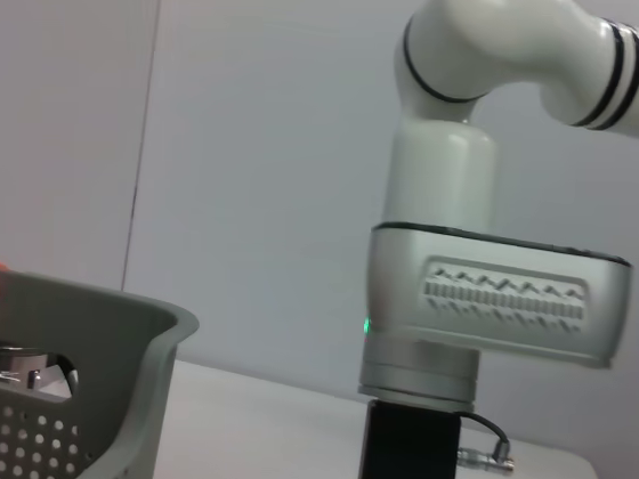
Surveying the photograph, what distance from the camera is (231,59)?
34.47 inches

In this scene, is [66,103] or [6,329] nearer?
[6,329]

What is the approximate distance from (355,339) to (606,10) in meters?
0.479

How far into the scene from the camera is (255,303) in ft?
2.917

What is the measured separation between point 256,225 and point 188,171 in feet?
0.365

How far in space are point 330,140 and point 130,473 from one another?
62.0cm

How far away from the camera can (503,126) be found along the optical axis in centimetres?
82.1

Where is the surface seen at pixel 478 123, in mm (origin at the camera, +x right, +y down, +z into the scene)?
(188, -137, 826)

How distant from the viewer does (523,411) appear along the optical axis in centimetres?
83.4

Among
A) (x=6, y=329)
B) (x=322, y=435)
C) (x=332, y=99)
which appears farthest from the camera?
(x=332, y=99)

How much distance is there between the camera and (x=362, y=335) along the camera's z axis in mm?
866

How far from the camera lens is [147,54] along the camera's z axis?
87.7cm

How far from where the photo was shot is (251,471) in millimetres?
619

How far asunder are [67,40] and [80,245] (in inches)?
10.16

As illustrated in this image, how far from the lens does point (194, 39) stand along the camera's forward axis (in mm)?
882

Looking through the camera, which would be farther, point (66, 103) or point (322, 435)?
point (66, 103)

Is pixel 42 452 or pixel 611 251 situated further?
pixel 611 251

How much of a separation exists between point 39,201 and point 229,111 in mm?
279

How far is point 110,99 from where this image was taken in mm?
889

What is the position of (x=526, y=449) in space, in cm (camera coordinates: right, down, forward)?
(23.8, 24.3, 79.7)

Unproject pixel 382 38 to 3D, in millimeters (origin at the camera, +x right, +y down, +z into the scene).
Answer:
(76, -241, 840)

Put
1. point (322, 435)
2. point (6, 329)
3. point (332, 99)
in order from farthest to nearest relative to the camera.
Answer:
point (332, 99), point (322, 435), point (6, 329)

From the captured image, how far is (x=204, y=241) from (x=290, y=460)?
1.117 ft
